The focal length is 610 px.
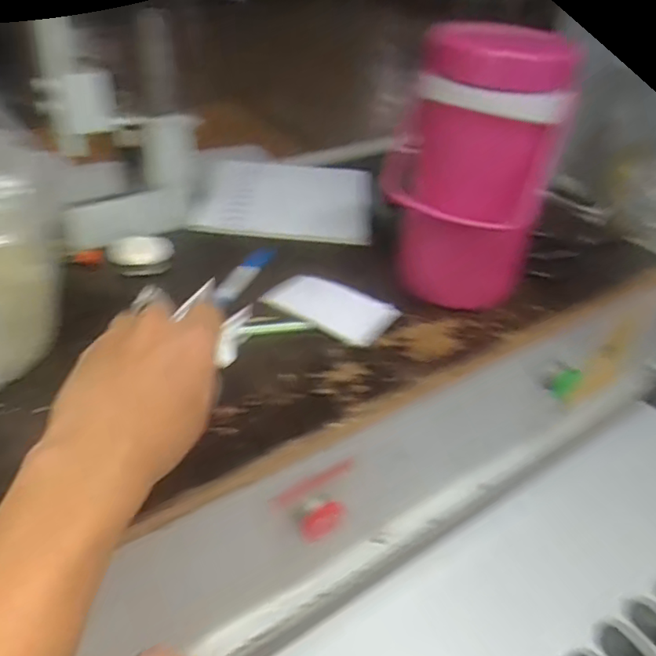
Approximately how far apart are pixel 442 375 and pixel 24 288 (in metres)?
0.33

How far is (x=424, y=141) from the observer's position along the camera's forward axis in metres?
0.58

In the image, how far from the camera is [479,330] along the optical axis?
0.57m

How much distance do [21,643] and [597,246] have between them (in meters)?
0.72

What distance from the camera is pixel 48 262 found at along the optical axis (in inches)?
17.76

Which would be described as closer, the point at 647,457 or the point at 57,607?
the point at 57,607

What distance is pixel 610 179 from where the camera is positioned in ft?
2.84

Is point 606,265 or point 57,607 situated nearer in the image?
point 57,607

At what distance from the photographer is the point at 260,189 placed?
0.77m

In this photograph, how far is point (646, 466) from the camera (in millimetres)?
941

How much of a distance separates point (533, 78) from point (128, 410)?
1.364ft

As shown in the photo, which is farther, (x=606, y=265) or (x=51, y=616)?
(x=606, y=265)

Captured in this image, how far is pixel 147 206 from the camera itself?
2.116ft

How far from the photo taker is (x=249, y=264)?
24.52 inches

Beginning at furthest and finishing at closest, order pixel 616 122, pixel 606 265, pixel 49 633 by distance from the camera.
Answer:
pixel 616 122 → pixel 606 265 → pixel 49 633

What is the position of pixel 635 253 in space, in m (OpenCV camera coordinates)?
(0.337, -0.082, 0.668)

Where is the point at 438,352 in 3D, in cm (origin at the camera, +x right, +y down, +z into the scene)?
(9.4, 2.1, 52.1)

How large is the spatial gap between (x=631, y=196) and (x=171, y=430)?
702mm

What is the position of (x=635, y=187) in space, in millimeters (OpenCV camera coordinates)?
(390, -179, 774)

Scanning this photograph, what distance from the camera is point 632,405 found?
3.048ft

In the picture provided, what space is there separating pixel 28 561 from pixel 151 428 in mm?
87

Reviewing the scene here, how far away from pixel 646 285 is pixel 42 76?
2.085 feet

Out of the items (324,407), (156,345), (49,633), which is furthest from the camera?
(324,407)
